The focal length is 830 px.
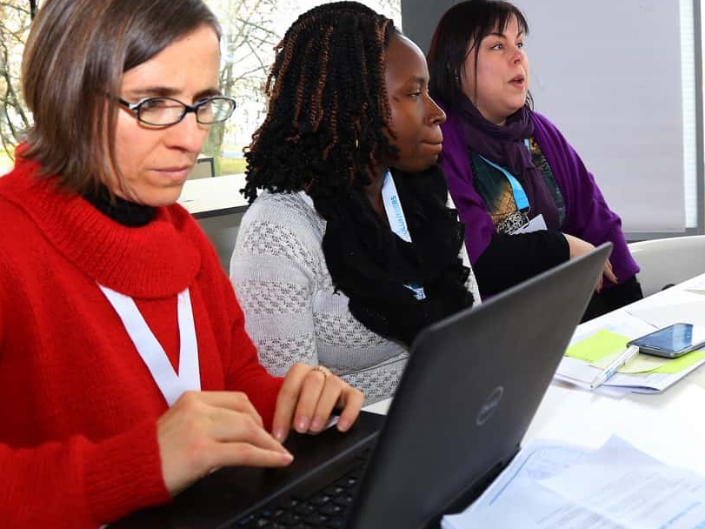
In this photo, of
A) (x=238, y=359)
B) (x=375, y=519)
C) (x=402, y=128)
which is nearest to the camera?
(x=375, y=519)

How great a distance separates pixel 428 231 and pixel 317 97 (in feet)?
1.18

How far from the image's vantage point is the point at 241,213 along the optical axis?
3.32m

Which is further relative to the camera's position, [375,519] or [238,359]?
[238,359]

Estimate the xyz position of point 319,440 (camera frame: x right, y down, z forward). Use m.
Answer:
(-0.04, 0.22, 1.05)

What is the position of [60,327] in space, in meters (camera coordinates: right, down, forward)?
(-0.37, 0.08, 1.09)

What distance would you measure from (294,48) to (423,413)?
1.19 m

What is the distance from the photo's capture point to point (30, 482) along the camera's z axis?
0.89 m

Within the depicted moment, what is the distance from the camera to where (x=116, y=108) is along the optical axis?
1.07 metres

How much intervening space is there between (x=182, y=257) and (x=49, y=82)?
0.98 feet

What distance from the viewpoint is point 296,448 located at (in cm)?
103

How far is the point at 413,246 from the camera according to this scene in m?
1.70

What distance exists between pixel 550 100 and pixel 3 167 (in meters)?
3.88

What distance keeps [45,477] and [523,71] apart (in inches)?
83.1

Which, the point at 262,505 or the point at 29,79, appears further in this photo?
the point at 29,79

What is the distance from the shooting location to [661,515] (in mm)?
853

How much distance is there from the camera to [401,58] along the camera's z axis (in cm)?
167

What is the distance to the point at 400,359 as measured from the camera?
5.63 feet

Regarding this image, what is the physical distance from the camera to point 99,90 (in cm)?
106

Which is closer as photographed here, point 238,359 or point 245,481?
point 245,481

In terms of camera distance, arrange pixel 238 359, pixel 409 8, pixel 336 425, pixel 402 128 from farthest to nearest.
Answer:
1. pixel 409 8
2. pixel 402 128
3. pixel 238 359
4. pixel 336 425

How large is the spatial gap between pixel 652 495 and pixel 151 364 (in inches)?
26.4

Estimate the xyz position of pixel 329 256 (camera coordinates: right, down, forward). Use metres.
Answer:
(-0.04, -0.02, 1.59)
